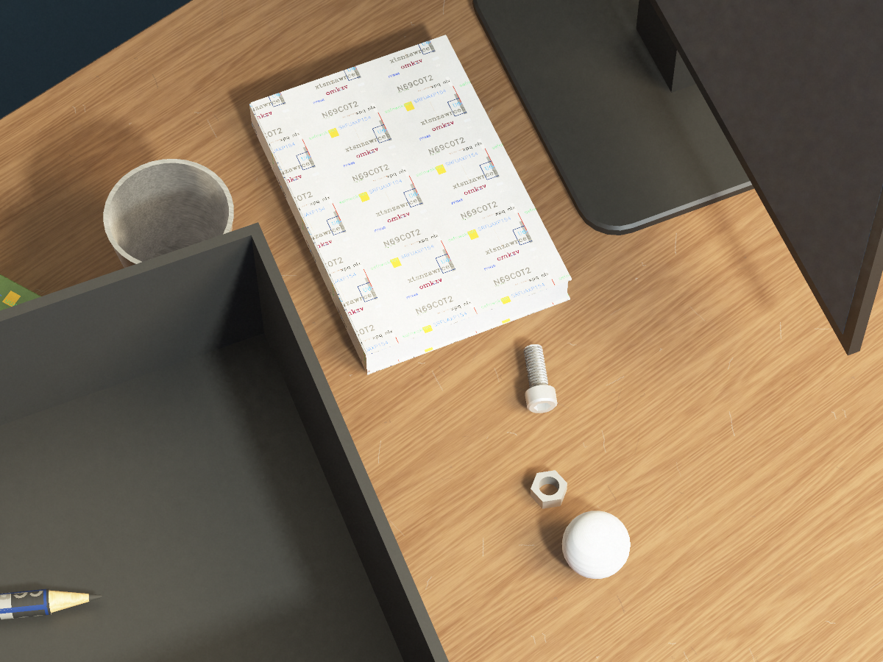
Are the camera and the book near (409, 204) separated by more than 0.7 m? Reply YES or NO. YES
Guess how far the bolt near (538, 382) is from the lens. 1.58 m
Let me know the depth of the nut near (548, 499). 1.55 m
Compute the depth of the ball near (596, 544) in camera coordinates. 1.51 m
